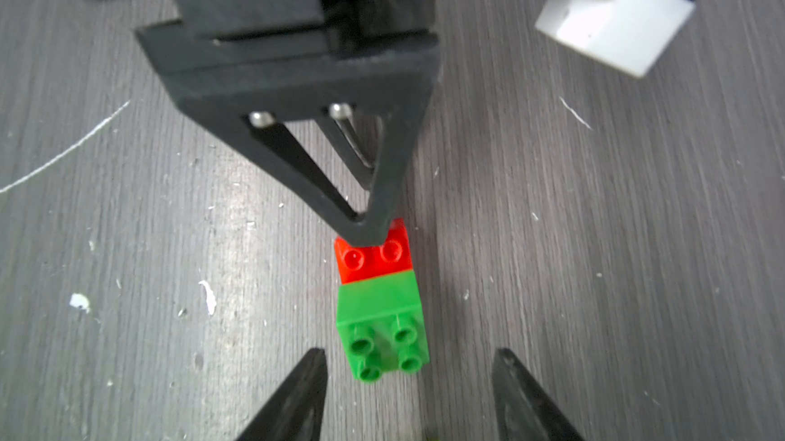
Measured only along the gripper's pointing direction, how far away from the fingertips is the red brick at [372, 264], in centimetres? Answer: Around 3.8 cm forward.
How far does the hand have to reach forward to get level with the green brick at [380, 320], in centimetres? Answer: Roughly 1.6 cm ahead of the tips.
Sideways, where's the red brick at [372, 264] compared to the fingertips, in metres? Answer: 0.020 m left, approximately.
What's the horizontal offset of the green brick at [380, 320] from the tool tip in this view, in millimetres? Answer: 14 mm left.
